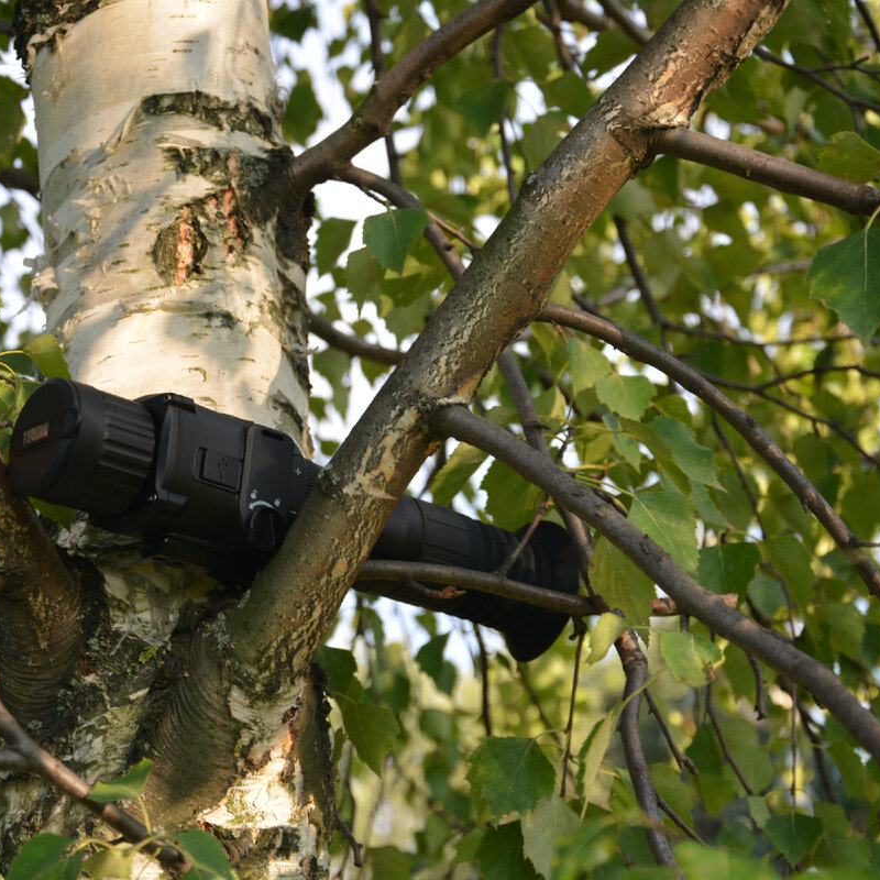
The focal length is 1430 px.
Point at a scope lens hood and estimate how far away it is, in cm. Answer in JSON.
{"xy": [83, 448], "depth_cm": 79.6}
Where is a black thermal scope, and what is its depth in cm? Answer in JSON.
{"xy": [254, 502], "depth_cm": 85.7}
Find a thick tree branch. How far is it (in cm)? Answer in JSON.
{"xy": [776, 462], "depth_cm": 86.6}
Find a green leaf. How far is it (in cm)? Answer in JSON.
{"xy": [861, 276], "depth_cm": 88.4}
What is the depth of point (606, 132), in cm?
84.1
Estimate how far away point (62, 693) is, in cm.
87.4
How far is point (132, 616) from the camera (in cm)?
88.8
